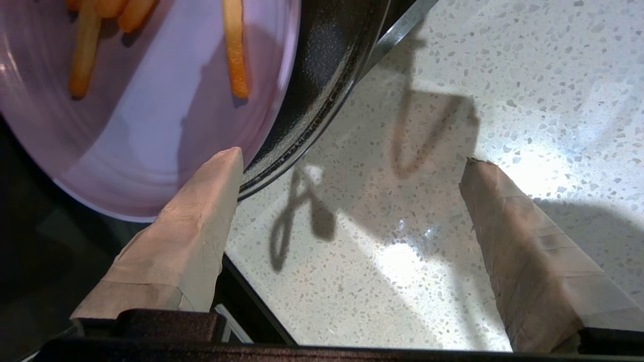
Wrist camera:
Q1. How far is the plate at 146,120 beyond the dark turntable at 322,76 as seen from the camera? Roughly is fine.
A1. 4cm, approximately.

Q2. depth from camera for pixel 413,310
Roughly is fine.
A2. 24cm or so.

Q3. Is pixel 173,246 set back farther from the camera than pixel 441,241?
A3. nope

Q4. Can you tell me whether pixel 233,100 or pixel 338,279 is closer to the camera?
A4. Closer: pixel 233,100

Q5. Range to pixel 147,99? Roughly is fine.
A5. Somewhere near 18cm.

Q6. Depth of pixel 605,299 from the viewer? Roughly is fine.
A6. It's roughly 7cm from the lens.

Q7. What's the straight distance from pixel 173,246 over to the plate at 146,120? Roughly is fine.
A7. They're about 13cm apart.

